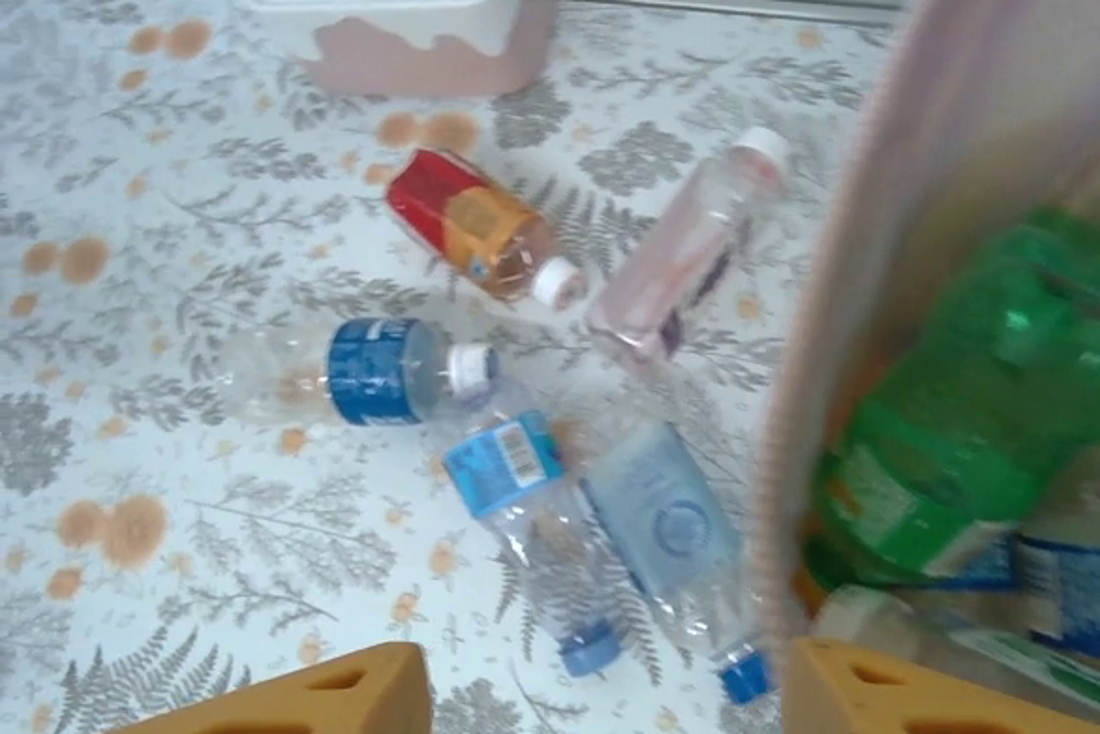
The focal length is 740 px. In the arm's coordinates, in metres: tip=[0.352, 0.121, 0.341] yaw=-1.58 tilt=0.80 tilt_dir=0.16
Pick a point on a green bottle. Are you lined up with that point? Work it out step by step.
Green bottle: pixel (1044, 351)
Where the gripper would land, going straight down: (710, 661)
Error right in the picture: about 0.100 m
Error up in the picture: about 0.078 m
Picture right, in the arm's axes = (cos(yaw), sin(yaw)) = (cos(-1.58), sin(-1.58)) = (-0.009, -1.000)
Picture up, in the arm's axes = (-sin(yaw), cos(yaw)) = (1.000, -0.009)
Move = error right * picture right + error up * picture up = 0.100 * (-0.009, -1.000) + 0.078 * (1.000, -0.009) = (0.077, -0.101) m
Target = tip + move = (0.352, 0.121) + (0.077, -0.101) = (0.429, 0.020) m
Distance to move = sqrt(0.077^2 + (-0.101)^2) = 0.127 m
Lined up (within 0.02 m)? 0.127 >= 0.02, so no
